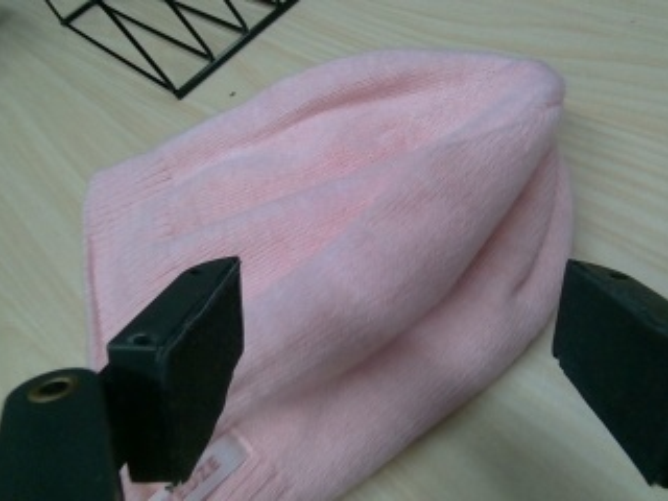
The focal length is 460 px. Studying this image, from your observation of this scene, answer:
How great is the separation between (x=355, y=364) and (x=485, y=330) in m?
0.04

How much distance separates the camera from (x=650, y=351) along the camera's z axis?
0.07 meters

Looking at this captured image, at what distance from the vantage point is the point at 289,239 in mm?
166

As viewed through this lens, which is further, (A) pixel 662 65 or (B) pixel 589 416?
(A) pixel 662 65

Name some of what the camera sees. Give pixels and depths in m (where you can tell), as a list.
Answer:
- black wire rack [163, 36]
- pink knit beanie [351, 228]: 0.146 m

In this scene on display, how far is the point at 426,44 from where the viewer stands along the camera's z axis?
0.837ft

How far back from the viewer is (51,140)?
1.016 feet

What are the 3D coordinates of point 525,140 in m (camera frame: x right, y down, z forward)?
(0.065, -0.037, 0.152)

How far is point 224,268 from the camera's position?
91 mm

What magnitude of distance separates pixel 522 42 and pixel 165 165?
194 millimetres

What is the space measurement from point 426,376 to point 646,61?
0.18 metres

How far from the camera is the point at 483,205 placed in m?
0.14

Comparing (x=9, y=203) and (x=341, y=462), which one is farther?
(x=9, y=203)

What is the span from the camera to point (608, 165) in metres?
0.18

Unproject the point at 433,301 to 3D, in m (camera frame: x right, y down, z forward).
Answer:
(0.032, 0.017, 0.146)

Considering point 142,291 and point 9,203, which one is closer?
point 142,291

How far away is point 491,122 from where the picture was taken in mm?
159

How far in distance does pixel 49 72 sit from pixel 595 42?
38.1 centimetres
